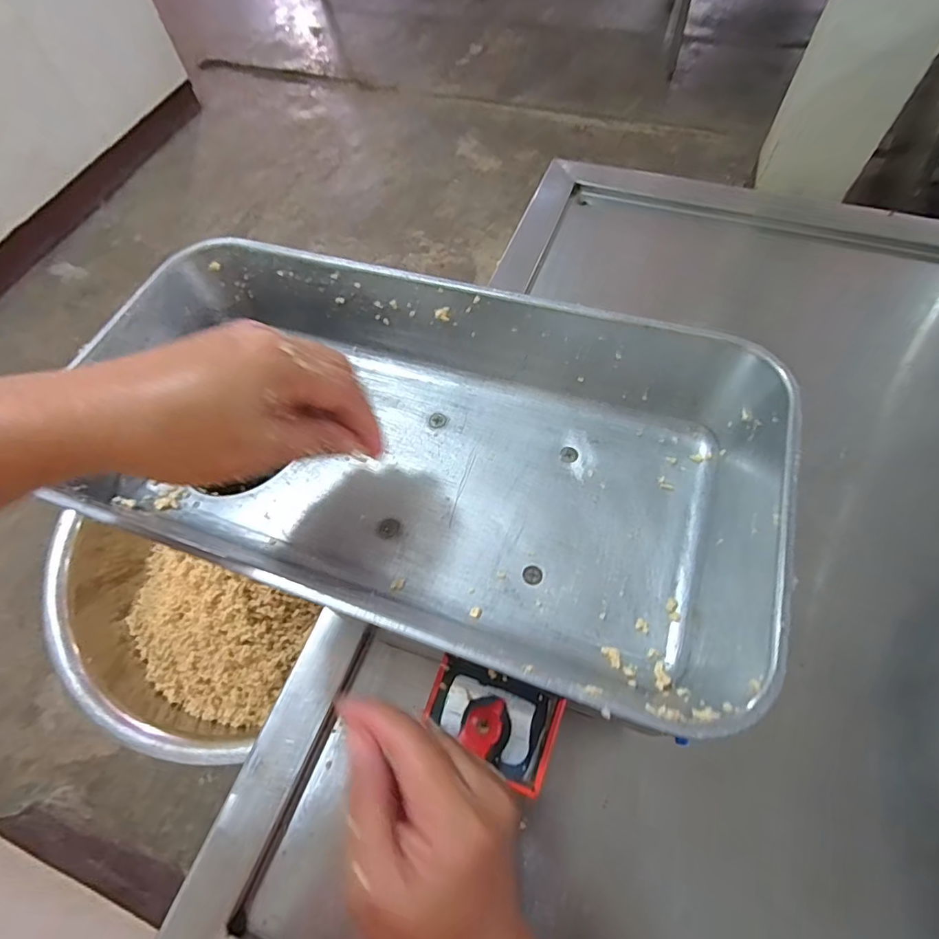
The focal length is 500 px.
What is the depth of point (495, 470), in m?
0.256
